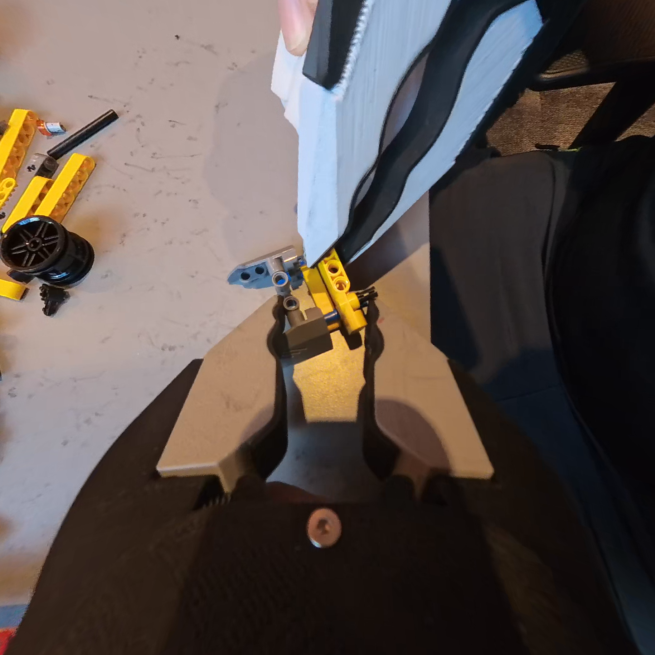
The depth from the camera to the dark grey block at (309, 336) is 131 millimeters.
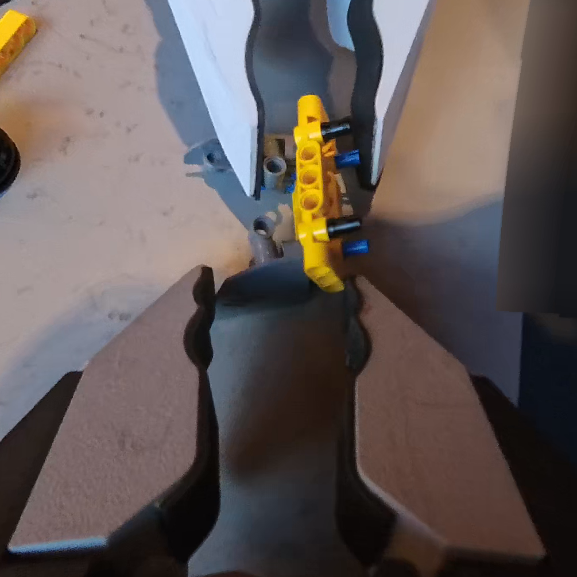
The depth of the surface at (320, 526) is 135 millimeters.
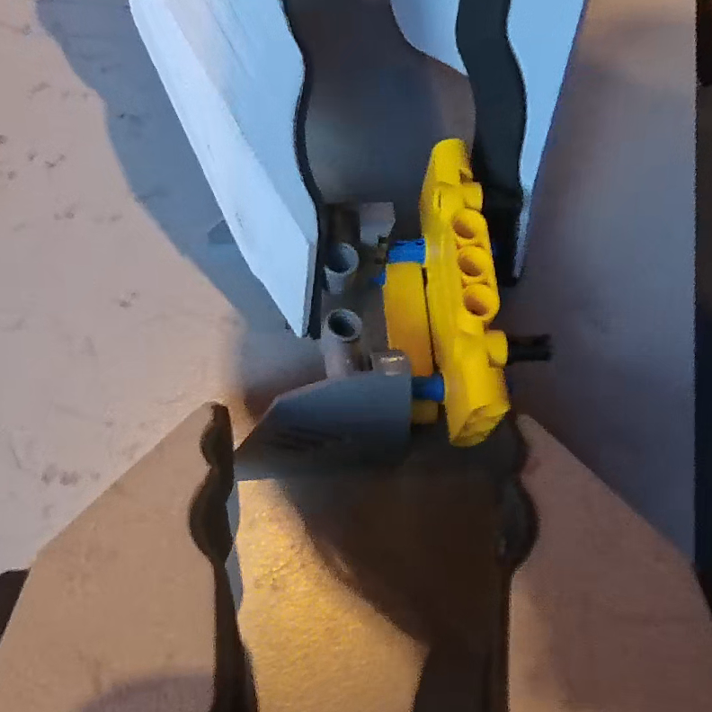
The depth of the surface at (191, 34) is 123 millimeters.
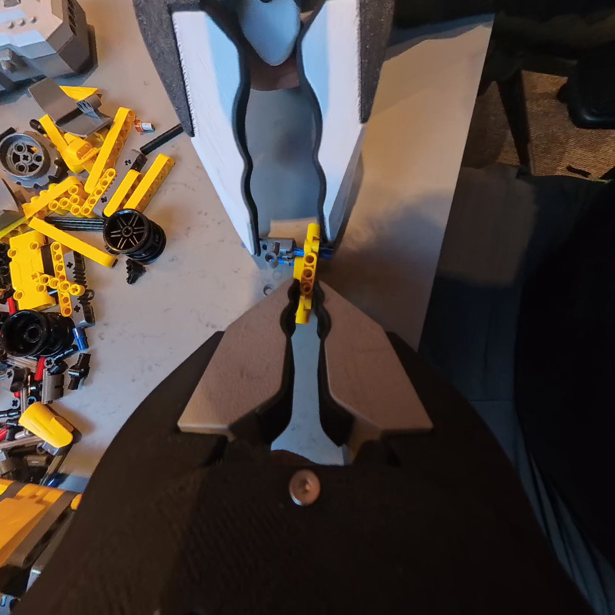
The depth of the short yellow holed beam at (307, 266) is 143 millimeters.
